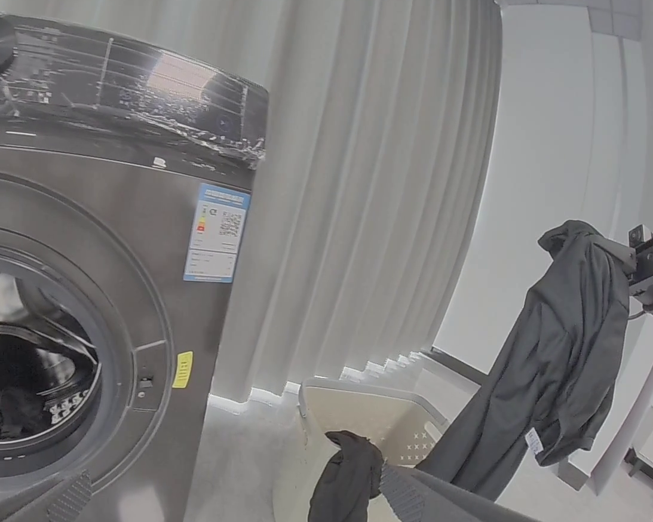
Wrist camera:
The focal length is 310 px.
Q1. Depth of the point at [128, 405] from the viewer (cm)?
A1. 29.9 cm

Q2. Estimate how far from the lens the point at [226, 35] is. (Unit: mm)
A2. 699 mm

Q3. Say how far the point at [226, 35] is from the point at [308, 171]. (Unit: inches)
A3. 17.3 in

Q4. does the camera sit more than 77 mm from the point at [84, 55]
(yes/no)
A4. Yes

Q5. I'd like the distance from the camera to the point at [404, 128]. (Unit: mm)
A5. 1330 mm

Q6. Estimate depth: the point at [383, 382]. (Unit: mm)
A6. 1645 mm

